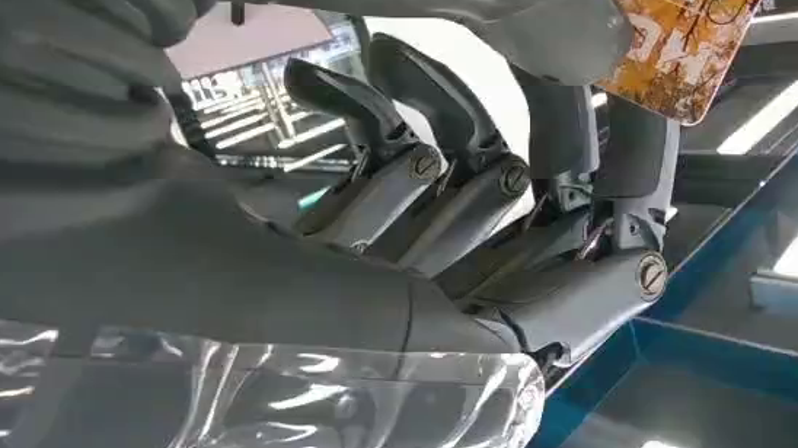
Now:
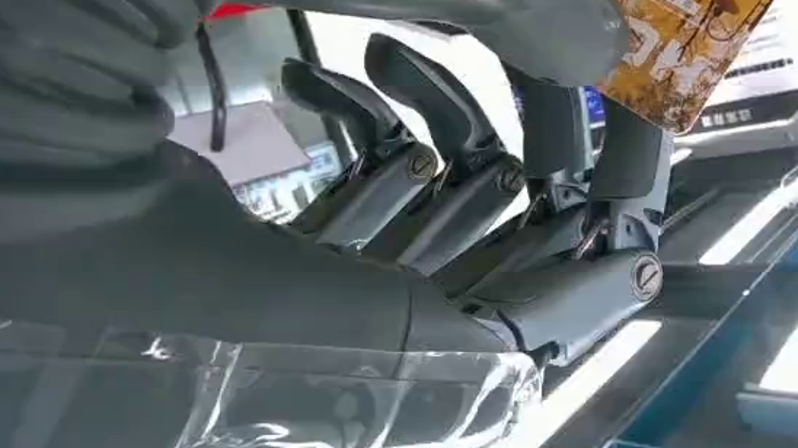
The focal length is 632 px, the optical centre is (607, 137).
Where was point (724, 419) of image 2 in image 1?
[737, 300]
